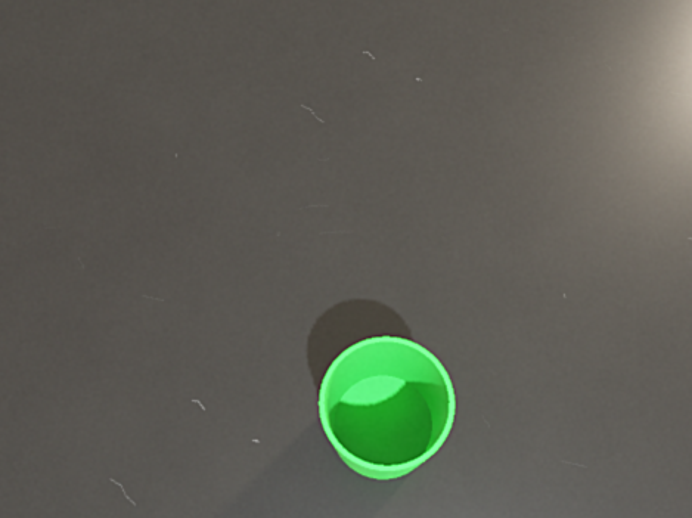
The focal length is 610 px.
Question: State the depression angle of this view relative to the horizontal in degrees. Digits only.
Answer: 66

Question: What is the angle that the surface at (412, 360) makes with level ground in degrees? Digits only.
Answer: 89

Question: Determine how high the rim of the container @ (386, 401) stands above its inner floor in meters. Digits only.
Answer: 0.08

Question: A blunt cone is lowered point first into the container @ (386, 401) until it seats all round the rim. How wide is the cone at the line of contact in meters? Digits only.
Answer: 0.07

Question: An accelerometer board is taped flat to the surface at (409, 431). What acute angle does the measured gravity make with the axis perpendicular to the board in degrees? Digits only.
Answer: 0

